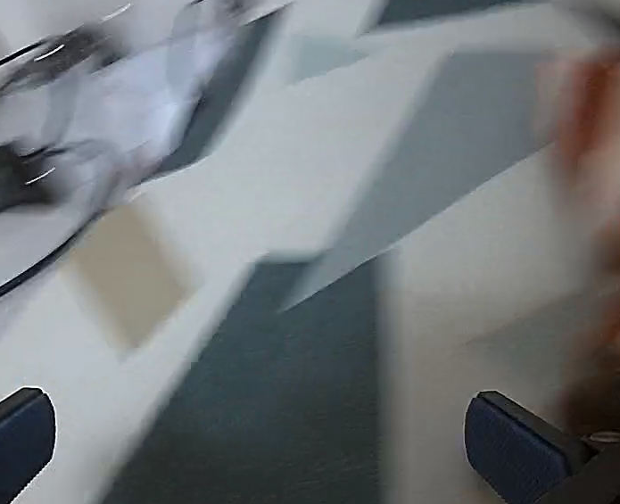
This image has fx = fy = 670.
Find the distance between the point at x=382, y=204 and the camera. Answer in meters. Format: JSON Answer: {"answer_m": 0.254}
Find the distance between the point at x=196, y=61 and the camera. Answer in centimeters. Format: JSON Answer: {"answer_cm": 43.7}
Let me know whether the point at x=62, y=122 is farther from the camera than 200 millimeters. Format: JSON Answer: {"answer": true}
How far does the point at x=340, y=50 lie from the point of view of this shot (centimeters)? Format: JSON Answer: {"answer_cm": 35.7}
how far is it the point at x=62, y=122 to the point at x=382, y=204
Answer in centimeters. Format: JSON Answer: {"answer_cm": 27.7}
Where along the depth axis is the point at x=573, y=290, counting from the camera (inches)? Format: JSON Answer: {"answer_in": 7.4}
